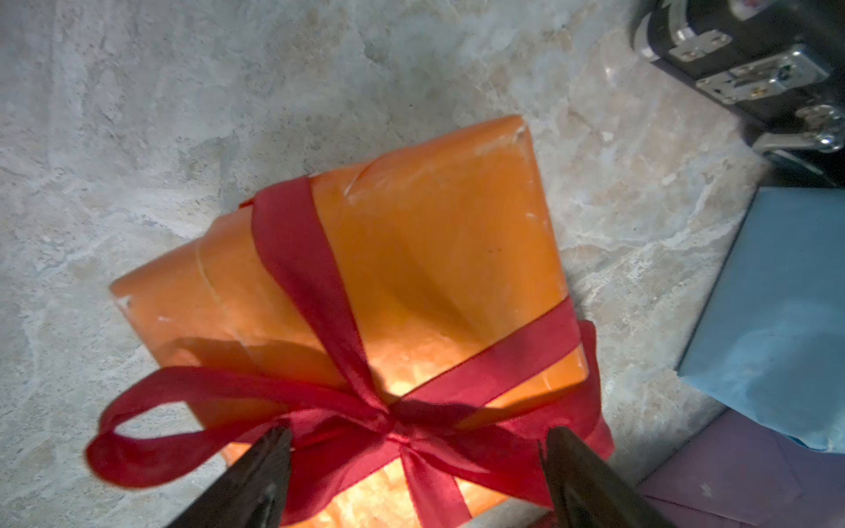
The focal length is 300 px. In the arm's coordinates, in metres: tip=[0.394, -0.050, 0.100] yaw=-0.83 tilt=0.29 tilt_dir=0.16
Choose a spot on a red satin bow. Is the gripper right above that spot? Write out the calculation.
Red satin bow: at (366, 413)
Where the gripper would land: (413, 420)
Error right in the picture: about -0.016 m
Error up in the picture: about 0.006 m
Picture right, in the arm's axes = (cos(yaw), sin(yaw)) = (cos(-0.83), sin(-0.83)) = (0.675, -0.738)
Picture up, in the arm's axes = (-sin(yaw), cos(yaw)) = (0.738, 0.675)
Move = error right * picture right + error up * picture up = -0.016 * (0.675, -0.738) + 0.006 * (0.738, 0.675) = (-0.006, 0.016) m
Target = tip + move = (0.394, -0.050) + (-0.006, 0.016) = (0.388, -0.034) m
Distance to move = sqrt((-0.006)^2 + 0.016^2) = 0.017 m
Lined up (within 0.02 m)? 0.017 < 0.02, so yes
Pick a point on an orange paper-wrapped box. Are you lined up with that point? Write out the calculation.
Orange paper-wrapped box: at (438, 255)
Where the gripper would land: (413, 420)
Error right in the picture: about 0.009 m
Error up in the picture: about 0.053 m
Picture right, in the arm's axes = (cos(yaw), sin(yaw)) = (cos(-0.83), sin(-0.83)) = (0.675, -0.738)
Picture up, in the arm's axes = (-sin(yaw), cos(yaw)) = (0.738, 0.675)
Move = error right * picture right + error up * picture up = 0.009 * (0.675, -0.738) + 0.053 * (0.738, 0.675) = (0.045, 0.029) m
Target = tip + move = (0.394, -0.050) + (0.045, 0.029) = (0.439, -0.021) m
Distance to move = sqrt(0.045^2 + 0.029^2) = 0.054 m
Lined up (within 0.02 m)? 0.054 >= 0.02, so no
